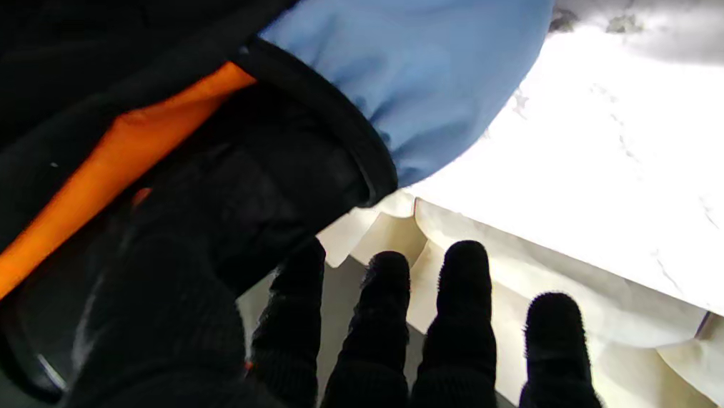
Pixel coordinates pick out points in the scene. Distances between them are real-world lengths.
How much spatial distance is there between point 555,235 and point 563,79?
0.207 m

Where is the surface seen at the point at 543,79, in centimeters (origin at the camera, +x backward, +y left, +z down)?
(-21.5, -9.8, -6.7)

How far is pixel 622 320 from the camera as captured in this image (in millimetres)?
525

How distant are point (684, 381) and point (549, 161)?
41.4 cm

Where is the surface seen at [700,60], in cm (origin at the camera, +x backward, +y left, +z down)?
(-15.7, -13.3, -5.6)

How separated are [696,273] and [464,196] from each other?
201 mm

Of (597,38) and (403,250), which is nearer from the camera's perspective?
(597,38)

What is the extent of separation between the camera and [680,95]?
0.175 metres

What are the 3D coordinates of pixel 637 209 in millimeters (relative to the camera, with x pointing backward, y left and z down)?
(-265, -184, 4)

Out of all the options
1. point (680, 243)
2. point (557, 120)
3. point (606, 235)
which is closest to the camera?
point (557, 120)

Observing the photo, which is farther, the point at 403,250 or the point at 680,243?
the point at 403,250

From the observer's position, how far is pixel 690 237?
25.6 centimetres

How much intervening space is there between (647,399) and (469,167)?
400 millimetres

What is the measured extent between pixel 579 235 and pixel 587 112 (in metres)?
0.163

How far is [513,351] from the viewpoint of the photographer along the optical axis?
22.75 inches

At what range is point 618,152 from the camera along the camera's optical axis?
228 mm

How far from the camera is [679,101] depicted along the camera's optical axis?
178mm

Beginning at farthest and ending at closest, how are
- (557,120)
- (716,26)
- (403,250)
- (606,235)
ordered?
(403,250)
(606,235)
(557,120)
(716,26)

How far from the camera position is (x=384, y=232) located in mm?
769

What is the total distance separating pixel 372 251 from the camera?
0.754 metres

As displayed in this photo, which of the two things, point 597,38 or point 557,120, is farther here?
point 557,120

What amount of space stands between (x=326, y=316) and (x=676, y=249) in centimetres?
54.3

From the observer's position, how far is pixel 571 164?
26.5 centimetres
